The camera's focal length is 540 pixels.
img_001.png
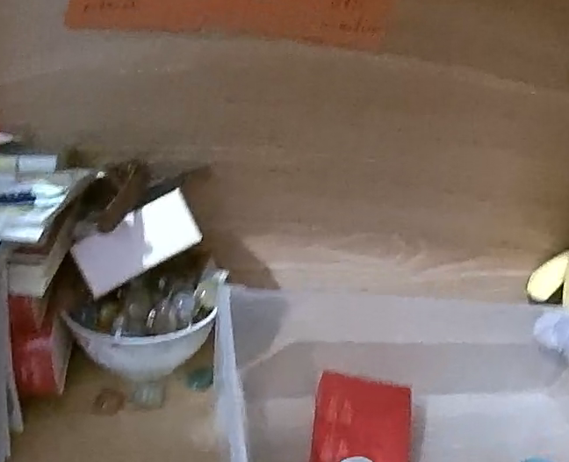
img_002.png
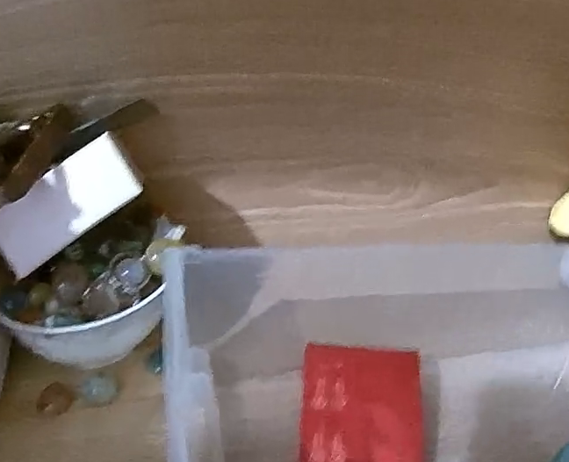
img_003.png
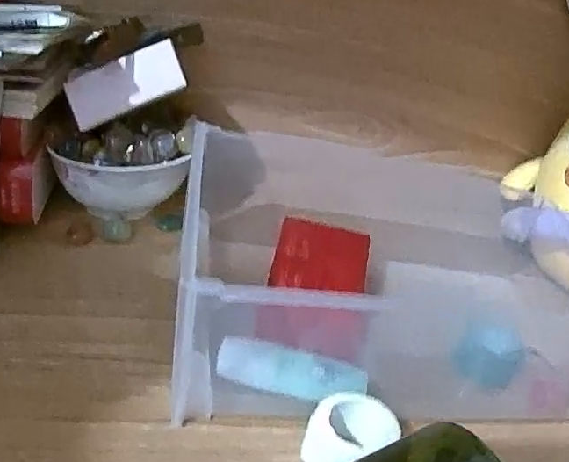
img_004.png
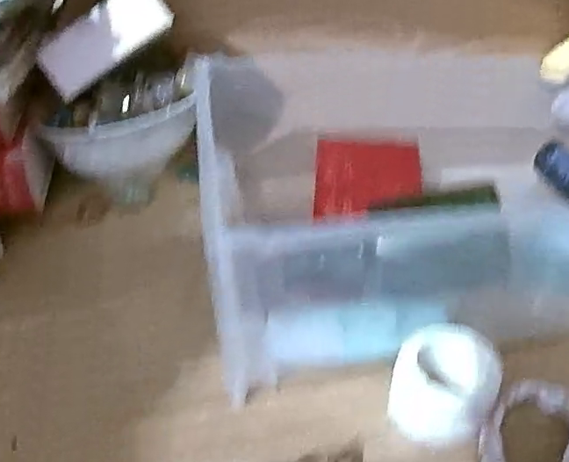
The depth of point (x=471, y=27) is 0.392 m.
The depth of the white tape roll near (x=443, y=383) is 0.186 m.
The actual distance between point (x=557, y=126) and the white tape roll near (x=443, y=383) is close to 0.233 m.
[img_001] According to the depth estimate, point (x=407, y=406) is 0.296 m from the camera.
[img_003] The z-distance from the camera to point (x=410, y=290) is 0.358 m.
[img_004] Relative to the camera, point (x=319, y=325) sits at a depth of 0.182 m.
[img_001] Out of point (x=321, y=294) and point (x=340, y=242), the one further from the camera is point (x=340, y=242).
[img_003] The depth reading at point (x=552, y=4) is 0.399 m.
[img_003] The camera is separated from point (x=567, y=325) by 0.223 m.
